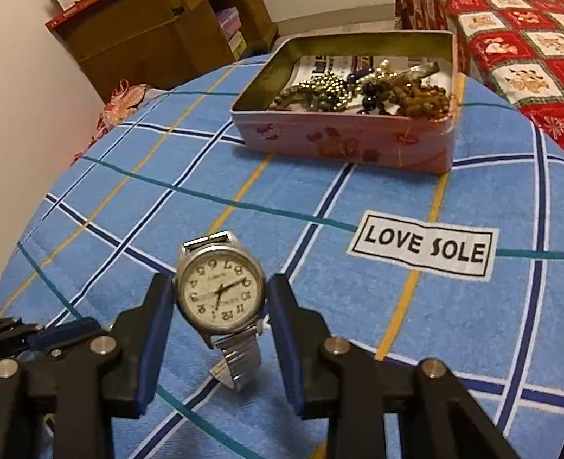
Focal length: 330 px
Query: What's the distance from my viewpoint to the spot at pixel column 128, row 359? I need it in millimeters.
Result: ~70mm
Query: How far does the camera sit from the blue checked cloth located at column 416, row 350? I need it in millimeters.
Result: ~162mm
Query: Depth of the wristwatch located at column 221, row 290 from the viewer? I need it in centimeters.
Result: ~11.7cm
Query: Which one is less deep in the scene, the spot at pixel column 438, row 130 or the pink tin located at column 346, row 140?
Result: the spot at pixel column 438, row 130
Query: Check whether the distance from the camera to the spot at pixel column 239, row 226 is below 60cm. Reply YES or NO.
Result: YES
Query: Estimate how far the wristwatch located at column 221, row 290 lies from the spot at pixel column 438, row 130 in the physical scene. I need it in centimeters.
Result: ~17.6cm
